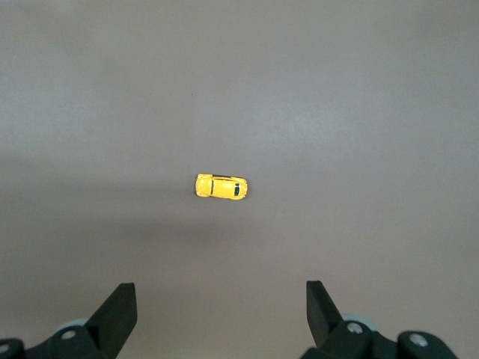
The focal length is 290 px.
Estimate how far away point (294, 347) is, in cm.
64.6
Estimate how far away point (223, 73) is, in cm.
58.4
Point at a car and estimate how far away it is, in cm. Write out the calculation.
Pixel: (217, 186)
Edge pixels: (195, 184), (247, 189)
Size in the image = √((247 - 195)² + (189 - 184)²) = 52 px
Real size ≈ 10.4 cm
Distance = focal length · real size / size in the image = 290 · 10.4 / 52 = 58.0 cm
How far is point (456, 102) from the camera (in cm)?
57.6
